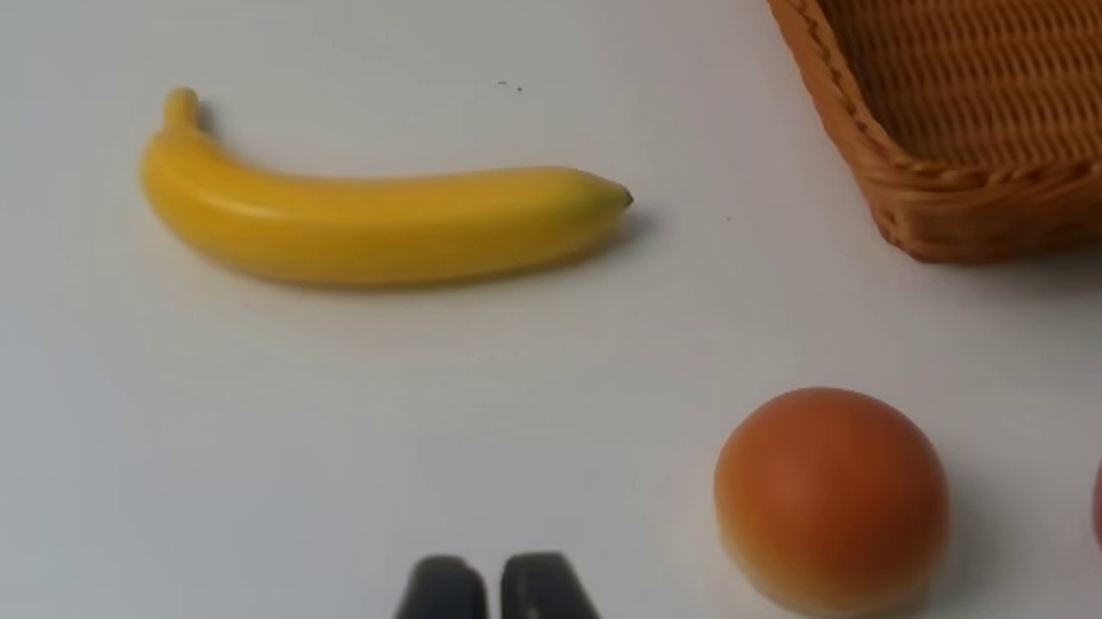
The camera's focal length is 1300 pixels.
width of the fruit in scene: 2.6 in
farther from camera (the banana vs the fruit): the banana
